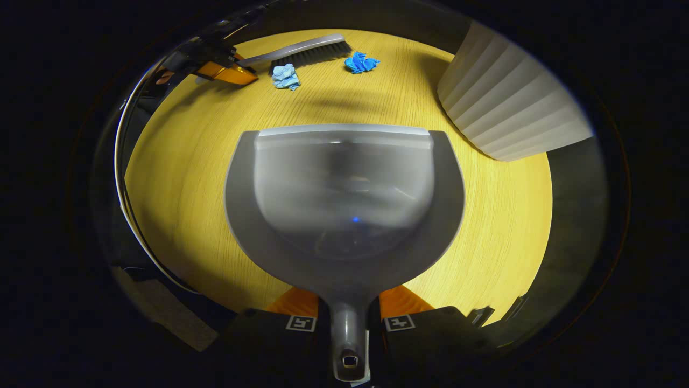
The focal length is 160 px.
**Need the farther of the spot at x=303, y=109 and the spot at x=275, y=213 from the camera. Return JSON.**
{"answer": "spot at x=303, y=109"}

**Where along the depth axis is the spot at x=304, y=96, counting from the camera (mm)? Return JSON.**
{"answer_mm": 175}

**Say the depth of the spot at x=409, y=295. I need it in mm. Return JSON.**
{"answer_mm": 88}

